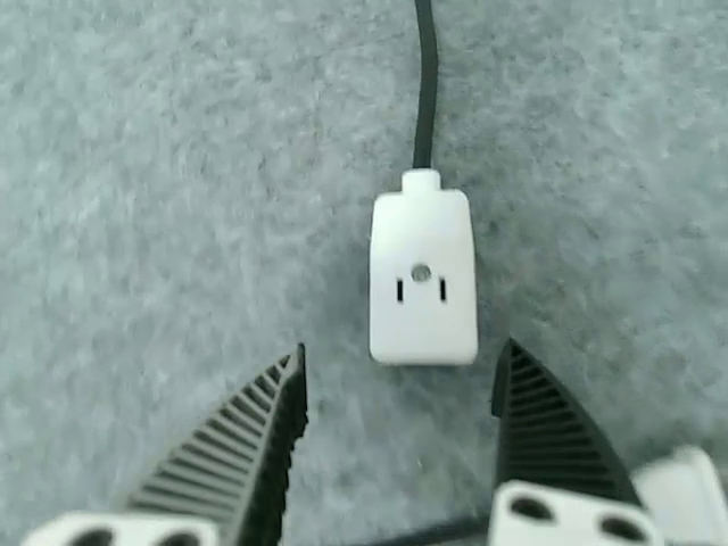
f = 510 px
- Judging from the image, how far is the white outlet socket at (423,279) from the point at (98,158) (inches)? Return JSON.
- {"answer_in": 5.2}
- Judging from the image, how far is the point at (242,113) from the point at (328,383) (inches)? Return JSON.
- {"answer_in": 3.9}
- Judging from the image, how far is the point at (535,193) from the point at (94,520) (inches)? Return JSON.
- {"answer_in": 5.5}
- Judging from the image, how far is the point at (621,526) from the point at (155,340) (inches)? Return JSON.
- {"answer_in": 5.9}
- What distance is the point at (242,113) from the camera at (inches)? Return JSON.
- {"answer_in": 7.3}
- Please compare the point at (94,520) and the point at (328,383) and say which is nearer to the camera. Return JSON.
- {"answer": "point at (94,520)"}
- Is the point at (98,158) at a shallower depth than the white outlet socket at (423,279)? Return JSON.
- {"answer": false}
